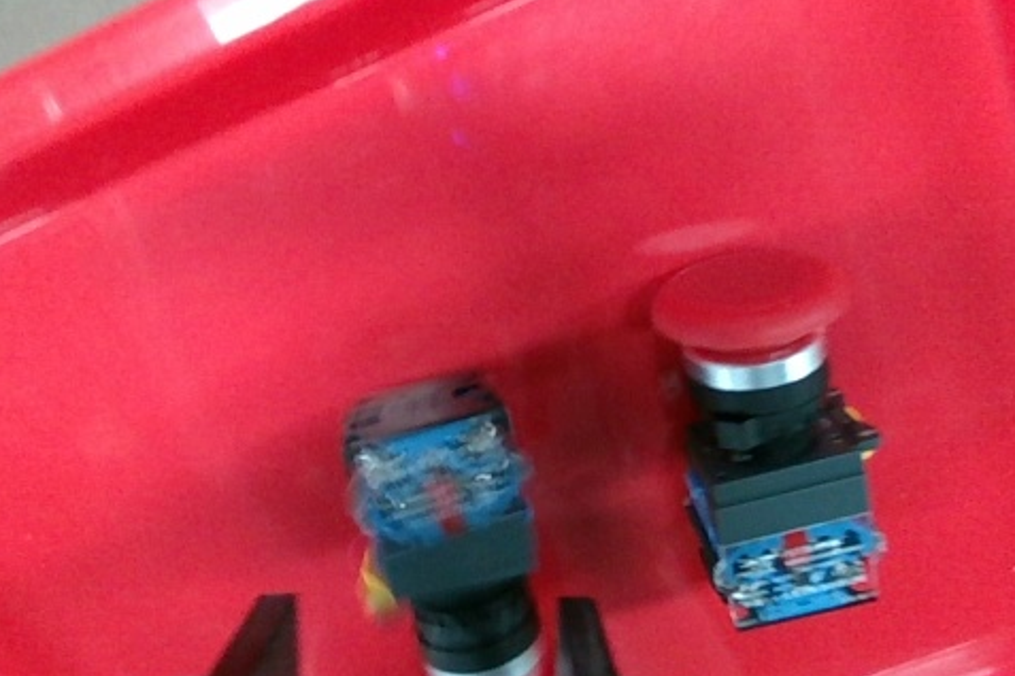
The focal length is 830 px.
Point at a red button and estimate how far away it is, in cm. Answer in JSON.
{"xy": [752, 298], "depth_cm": 17.0}
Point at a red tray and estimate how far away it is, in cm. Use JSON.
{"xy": [424, 139], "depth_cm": 17.3}
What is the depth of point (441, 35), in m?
0.166
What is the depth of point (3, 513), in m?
0.201
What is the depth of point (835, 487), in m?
0.170
